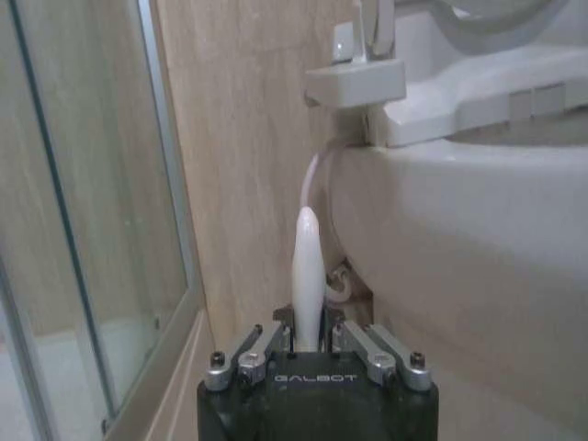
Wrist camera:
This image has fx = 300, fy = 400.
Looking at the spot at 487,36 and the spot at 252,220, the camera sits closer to the spot at 487,36.
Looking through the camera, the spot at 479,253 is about 0.238 m away.
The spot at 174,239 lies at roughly 0.648 m from the camera.
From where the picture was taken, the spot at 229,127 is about 0.637 m away.
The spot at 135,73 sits 0.580 m from the camera.
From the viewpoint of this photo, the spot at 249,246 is 0.662 m away.
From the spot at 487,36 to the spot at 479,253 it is 0.323 m.
